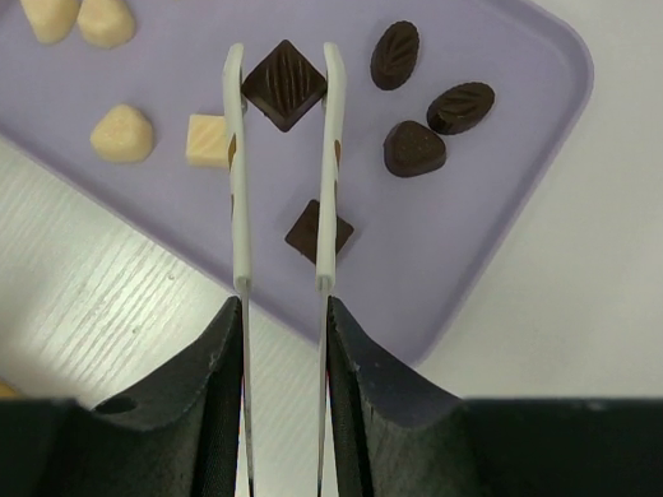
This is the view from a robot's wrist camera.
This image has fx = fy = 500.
1. Would the dark diamond-shaped chocolate at <284, 87> go between two walls 0.013m apart? True or false?
False.
2. Is it the lilac tray or the dark diamond-shaped chocolate at <284, 87> that's closer to the camera?
The dark diamond-shaped chocolate.
